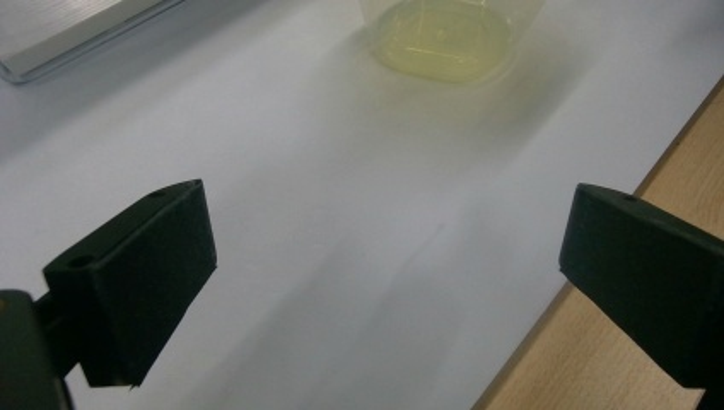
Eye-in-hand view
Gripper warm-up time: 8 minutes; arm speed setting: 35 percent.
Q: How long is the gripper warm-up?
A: 8 minutes
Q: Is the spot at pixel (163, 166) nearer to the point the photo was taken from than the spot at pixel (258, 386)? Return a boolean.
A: false
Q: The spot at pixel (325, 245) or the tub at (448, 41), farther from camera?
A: the tub at (448, 41)
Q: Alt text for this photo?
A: Two dark gripper fingers reach over a white surface with a clear container with a yellowish base near the top edge.
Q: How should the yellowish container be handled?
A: Grip it gently by its sides and keep it upright, in case it holds liquid.
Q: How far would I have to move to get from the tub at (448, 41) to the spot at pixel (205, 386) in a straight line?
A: roughly 18.9 centimeters
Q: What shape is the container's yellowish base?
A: It looks like a rounded oval.
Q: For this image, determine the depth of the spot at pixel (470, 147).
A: roughly 16.1 centimeters
